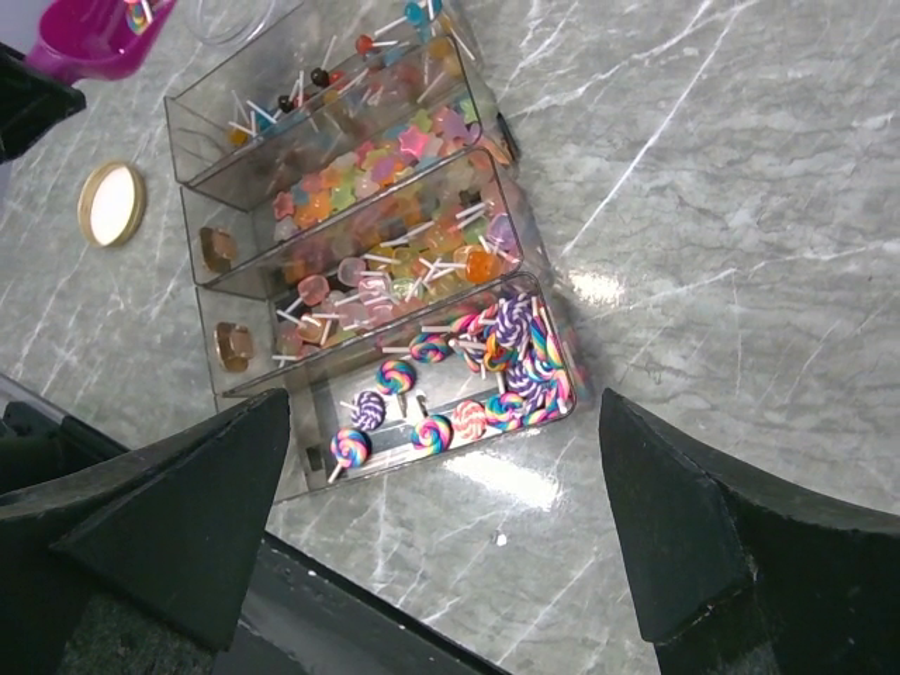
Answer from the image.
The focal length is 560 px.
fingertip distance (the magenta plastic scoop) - 41.8cm
